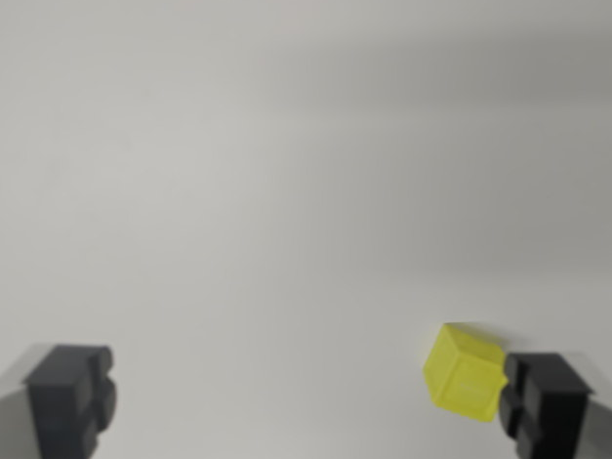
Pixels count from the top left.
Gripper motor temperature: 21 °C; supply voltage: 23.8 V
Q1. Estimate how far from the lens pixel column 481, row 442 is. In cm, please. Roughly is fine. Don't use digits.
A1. Fifty centimetres.

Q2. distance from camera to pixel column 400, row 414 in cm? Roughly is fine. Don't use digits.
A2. Fifty centimetres.

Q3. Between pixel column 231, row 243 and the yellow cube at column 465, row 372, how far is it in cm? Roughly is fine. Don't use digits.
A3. Twenty-three centimetres.

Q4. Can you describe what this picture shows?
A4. A yellow cube sits on a plain light grey surface near the right-hand finger of a gripper with two dark fingertips.

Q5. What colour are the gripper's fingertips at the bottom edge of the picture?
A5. Dark grey

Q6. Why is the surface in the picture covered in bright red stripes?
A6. It isn't; it's plain light grey.

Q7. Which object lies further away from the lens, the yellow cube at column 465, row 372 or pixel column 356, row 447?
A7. Pixel column 356, row 447.

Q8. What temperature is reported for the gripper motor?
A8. The gripper motor temperature is 21 °C.

